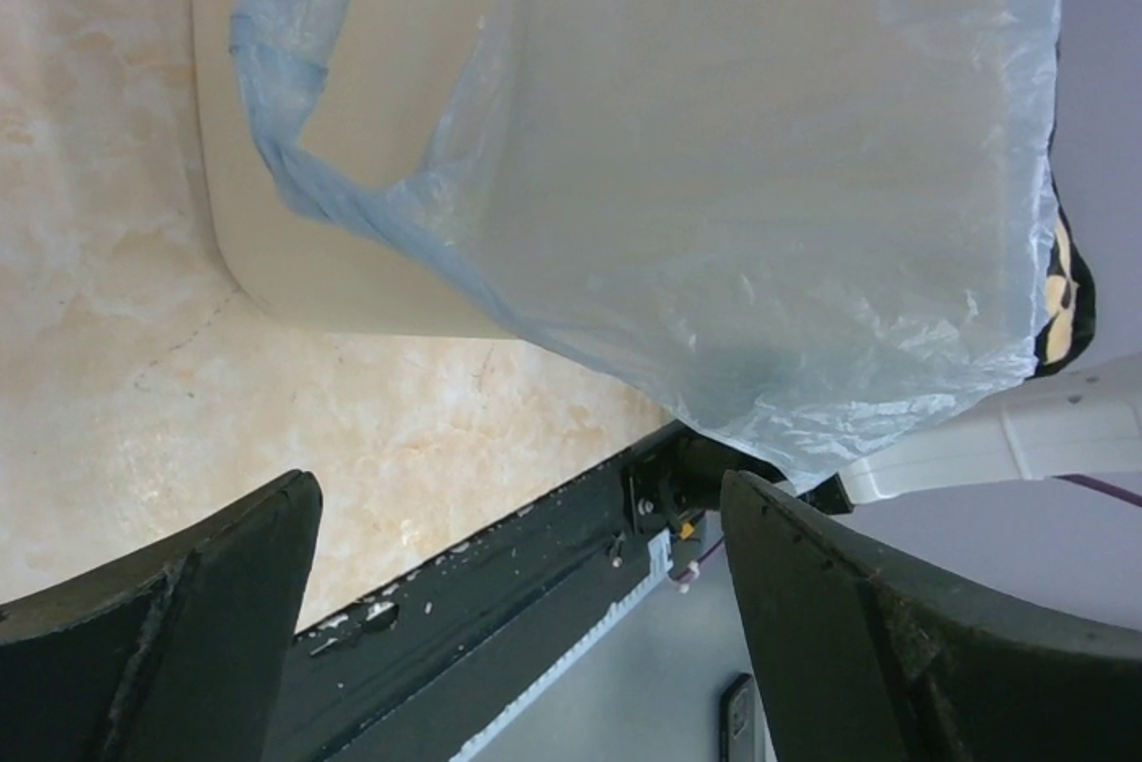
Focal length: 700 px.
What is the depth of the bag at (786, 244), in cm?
13.9
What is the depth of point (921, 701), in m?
0.07
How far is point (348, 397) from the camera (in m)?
0.34
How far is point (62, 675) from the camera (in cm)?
6.5
